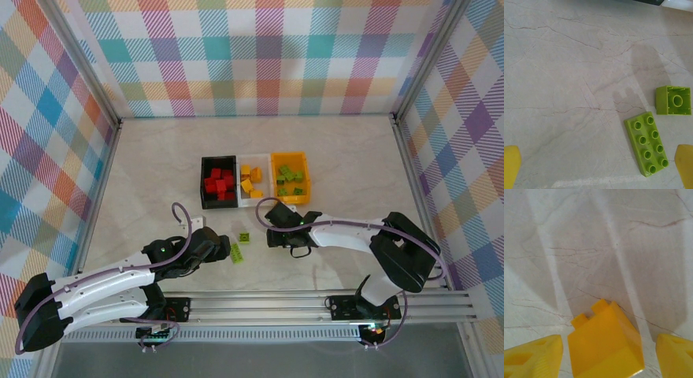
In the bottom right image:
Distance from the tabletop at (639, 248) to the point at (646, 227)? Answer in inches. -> About 0.5 in
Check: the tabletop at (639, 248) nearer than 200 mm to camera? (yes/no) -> Yes
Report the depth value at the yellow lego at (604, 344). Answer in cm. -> About 6.9 cm
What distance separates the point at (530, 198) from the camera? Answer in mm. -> About 100 mm
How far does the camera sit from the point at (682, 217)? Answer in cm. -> About 8.3 cm
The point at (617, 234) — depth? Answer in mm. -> About 91 mm
